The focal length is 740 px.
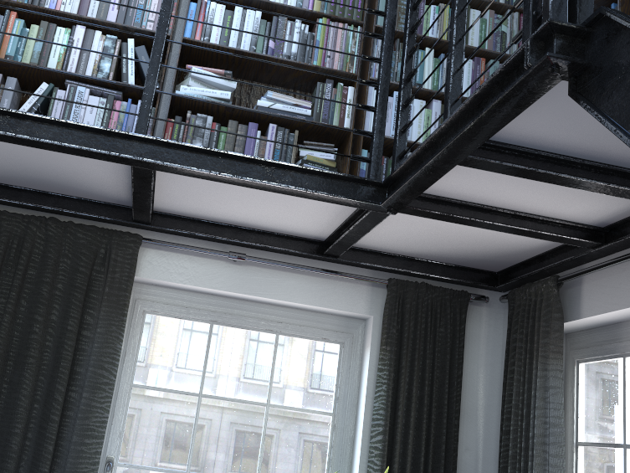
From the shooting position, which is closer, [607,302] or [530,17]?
[530,17]

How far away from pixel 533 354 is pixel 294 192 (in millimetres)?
1290

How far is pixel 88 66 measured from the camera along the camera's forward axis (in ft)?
10.7

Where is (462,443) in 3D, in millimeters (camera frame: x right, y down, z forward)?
(680, 956, 3506)

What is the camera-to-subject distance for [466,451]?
138 inches

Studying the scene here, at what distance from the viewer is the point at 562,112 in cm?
198

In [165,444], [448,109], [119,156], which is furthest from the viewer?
[165,444]

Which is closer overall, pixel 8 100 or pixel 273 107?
pixel 8 100

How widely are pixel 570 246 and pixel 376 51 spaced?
1.30 meters

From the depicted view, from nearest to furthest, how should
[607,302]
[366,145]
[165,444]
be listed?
[607,302] < [165,444] < [366,145]

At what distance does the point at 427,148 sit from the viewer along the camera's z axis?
2.32 meters

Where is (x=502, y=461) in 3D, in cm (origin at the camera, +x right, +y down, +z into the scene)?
(78, 94, 319)

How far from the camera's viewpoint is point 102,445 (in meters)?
3.11

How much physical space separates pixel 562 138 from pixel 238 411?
6.59 feet

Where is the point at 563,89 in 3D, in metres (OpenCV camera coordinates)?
(0.62, -0.37, 1.86)

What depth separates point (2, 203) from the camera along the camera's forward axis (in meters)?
3.25

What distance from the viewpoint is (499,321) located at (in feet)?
12.1

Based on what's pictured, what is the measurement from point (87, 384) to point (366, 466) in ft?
4.21

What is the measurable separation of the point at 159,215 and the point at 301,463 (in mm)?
1316

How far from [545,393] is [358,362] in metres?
0.93

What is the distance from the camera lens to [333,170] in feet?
11.3

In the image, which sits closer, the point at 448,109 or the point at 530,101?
the point at 530,101

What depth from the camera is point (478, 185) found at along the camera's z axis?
8.43 feet
